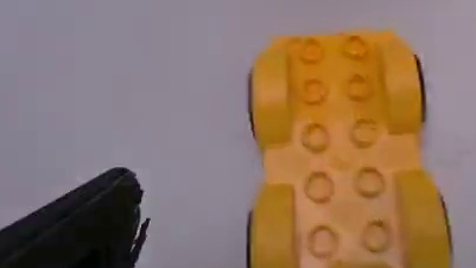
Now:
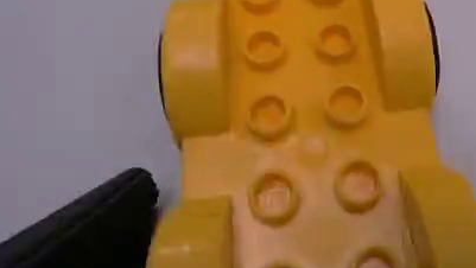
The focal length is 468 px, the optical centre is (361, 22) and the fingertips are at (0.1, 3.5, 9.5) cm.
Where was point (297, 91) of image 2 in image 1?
[333, 120]
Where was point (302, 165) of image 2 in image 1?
[336, 167]
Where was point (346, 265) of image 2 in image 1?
[361, 229]
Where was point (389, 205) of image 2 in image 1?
[388, 195]
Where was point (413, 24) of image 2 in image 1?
[408, 76]
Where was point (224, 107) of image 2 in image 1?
[289, 128]
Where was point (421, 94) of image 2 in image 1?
[411, 125]
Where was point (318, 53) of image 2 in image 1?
[347, 95]
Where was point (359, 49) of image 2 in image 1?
[373, 92]
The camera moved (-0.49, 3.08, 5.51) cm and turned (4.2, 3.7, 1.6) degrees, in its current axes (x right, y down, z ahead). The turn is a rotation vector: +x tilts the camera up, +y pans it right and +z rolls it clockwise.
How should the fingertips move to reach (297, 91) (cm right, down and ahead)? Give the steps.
Match in image 1: (333, 120)
Lens distortion: small
With the camera's turn undone = (333, 120) rotated by (-4.2, -3.7, -1.6) degrees = (305, 158)
Disparity in y = 158 - 91 = 67 px
Pixels from centre = 158 - 22 = 136 px
Depth = (focal length * move down - pixels from centre * move ahead) / disparity = (468 * 3.08 - 136 * 5.51) / 67 = (1441.44 - 749.36) / 67 = 692.08 / 67 = 10.3 cm
Right of the camera = (x - centre x) * depth / focal length = (297 - 361) * 10.3 / 468 = -1.4 cm
Down from the camera = (y - centre y) * depth / focal length = (91 - 22) * 10.3 / 468 = 1.5 cm
From the fingertips = (right, down, depth) - fingertips = (-1.4, 1.5, 10.3) - (0.1, 3.5, 9.5) = (-1.5, -2.0, 0.8) cm
Is that point where the fingertips would close? no
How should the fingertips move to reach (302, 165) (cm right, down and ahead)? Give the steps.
Match in image 1: (336, 167)
Lens distortion: small
With the camera's turn undone = (336, 167) rotated by (-4.2, -3.7, -1.6) degrees = (309, 208)
Disparity in y = 208 - 165 = 43 px
Pixels from centre = 208 - 22 = 186 px
Depth = (focal length * move down - pixels from centre * move ahead) / disparity = (468 * 3.08 - 186 * 5.51) / 43 = (1441.44 - 1024.86) / 43 = 416.58 / 43 = 9.7 cm
Right of the camera = (x - centre x) * depth / focal length = (302 - 361) * 9.7 / 468 = -1.2 cm
Down from the camera = (y - centre y) * depth / focal length = (165 - 22) * 9.7 / 468 = 3.0 cm
From the fingertips = (right, down, depth) - fingertips = (-1.2, 3.0, 9.7) - (0.1, 3.5, 9.5) = (-1.3, -0.5, 0.2) cm
Is that point where the fingertips would close? yes
